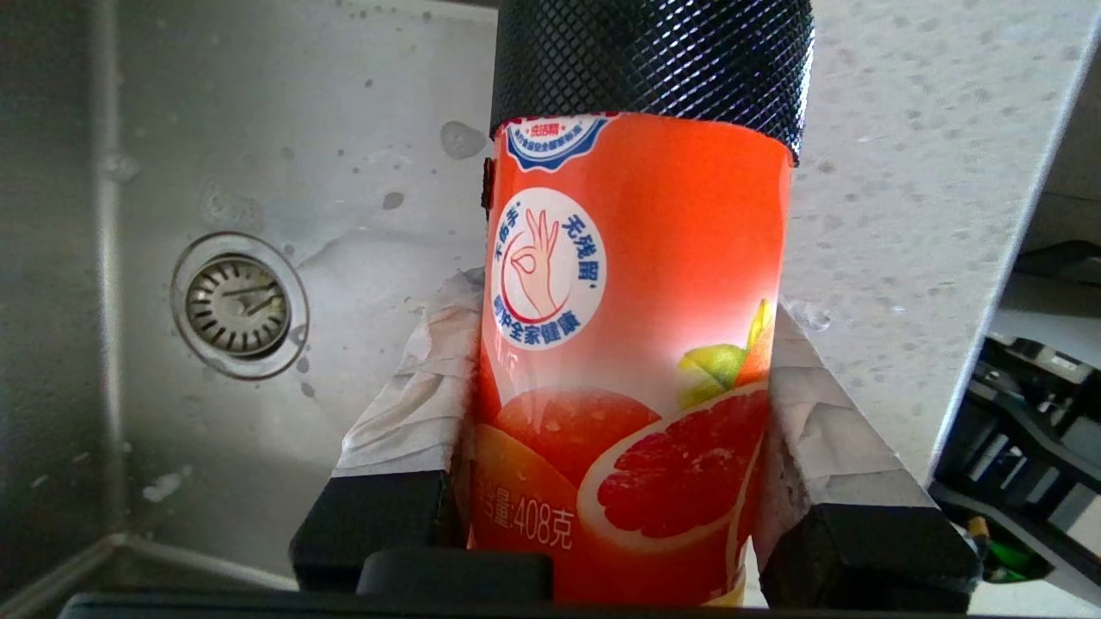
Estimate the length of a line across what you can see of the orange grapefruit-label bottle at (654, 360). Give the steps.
Physical size ≈ 5.1 cm
Opposite edges: (482, 347), (767, 370)
Size in pixels = √((767 - 482)² + (370 - 347)²) = 286 px
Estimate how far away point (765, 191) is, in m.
0.093
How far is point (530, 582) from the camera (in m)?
0.064
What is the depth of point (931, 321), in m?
0.164
